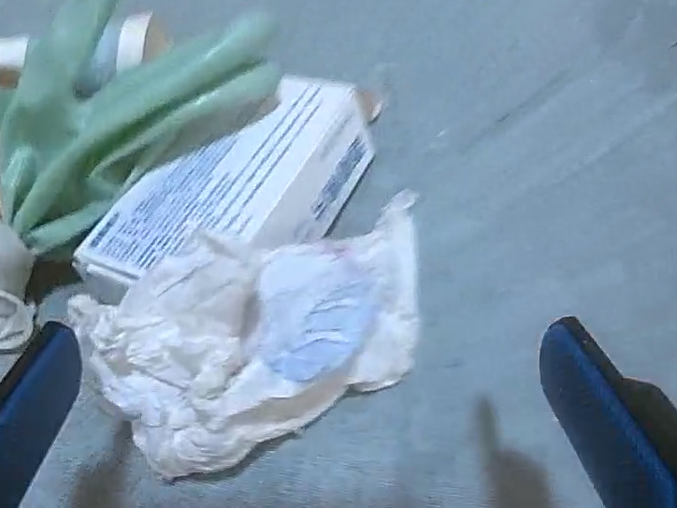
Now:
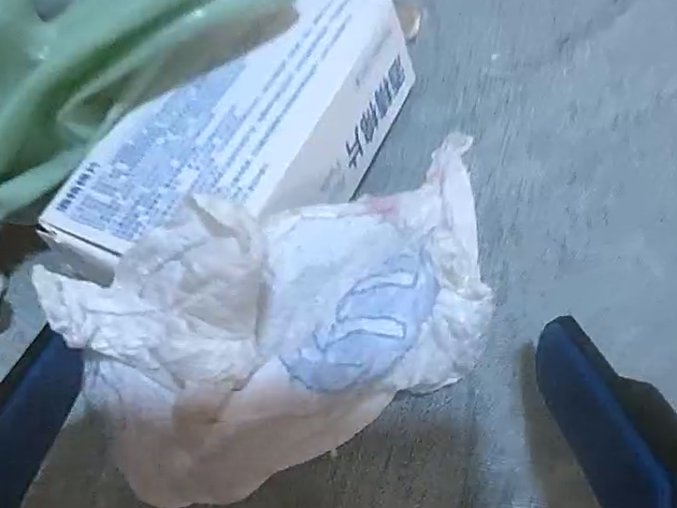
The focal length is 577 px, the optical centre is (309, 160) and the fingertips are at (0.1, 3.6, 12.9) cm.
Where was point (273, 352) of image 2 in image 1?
[255, 353]
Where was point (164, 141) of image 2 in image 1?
[173, 197]
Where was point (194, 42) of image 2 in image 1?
[198, 122]
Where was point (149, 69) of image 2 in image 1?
[162, 142]
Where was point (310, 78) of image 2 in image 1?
[286, 151]
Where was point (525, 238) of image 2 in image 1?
[456, 274]
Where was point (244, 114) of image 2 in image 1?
[236, 177]
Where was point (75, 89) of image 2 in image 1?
[104, 155]
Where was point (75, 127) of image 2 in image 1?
[103, 184]
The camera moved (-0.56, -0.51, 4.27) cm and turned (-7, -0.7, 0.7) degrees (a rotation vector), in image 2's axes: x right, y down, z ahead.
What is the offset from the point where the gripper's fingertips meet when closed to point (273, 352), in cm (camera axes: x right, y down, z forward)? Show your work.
Same point in image 1: (255, 353)
Lens distortion: small
Corrected for the turn = (255, 353) rotated by (7, 0.7, -0.7) degrees = (266, 278)
Disparity in y = 278 - 352 = -74 px
Pixels from centre = 278 - 160 = 118 px
Depth = (focal length * move down - pixels from centre * move ahead) / disparity = (577 * (-0.51) - 118 * 4.27) / (-74) = (-294.27 - 503.86) / (-74) = -798.13 / (-74) = 10.8 cm
Right of the camera = (x - centre x) * depth / focal length = (273 - 309) * 10.8 / 577 = -0.7 cm
Down from the camera = (y - centre y) * depth / focal length = (352 - 160) * 10.8 / 577 = 3.6 cm
From the fingertips = (right, down, depth) - fingertips = (-0.7, 3.6, 10.8) - (0.1, 3.6, 12.9) = (-0.8, 0.0, -2.1) cm
Would closing now pinch that exact spot? yes
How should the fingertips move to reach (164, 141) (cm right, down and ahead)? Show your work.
Same point in image 1: (173, 197)
Lens distortion: small
Corrected for the turn = (173, 197) rotated by (7, 0.7, -0.7) degrees = (181, 128)
Disparity in x = 181 - 164 = 17 px
Pixels from centre = 181 - 309 = -128 px
Depth = (focal length * move right - pixels from centre * move ahead) / disparity = (577 * (-0.56) - (-128) * 4.27) / 17 = (-323.12 - (-546.56)) / 17 = 223.44 / 17 = 13.1 cm
Right of the camera = (x - centre x) * depth / focal length = (164 - 309) * 13.1 / 577 = -3.3 cm
Down from the camera = (y - centre y) * depth / focal length = (141 - 160) * 13.1 / 577 = -0.4 cm
From the fingertips = (right, down, depth) - fingertips = (-3.3, -0.4, 13.1) - (0.1, 3.6, 12.9) = (-3.4, -4.0, 0.2) cm
Would closing now pinch that exact spot? no
